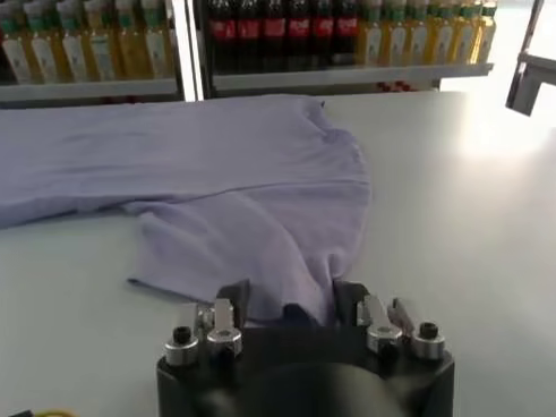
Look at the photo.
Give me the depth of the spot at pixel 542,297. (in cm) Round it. 24 cm
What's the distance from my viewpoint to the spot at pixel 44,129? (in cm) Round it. 50 cm
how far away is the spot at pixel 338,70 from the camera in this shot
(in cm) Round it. 111 cm
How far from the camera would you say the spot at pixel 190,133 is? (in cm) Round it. 48 cm
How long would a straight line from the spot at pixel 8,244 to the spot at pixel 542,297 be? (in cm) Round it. 39 cm
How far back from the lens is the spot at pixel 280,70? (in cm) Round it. 111 cm
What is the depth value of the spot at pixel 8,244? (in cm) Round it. 29 cm
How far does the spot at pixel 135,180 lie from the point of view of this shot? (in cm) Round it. 37 cm
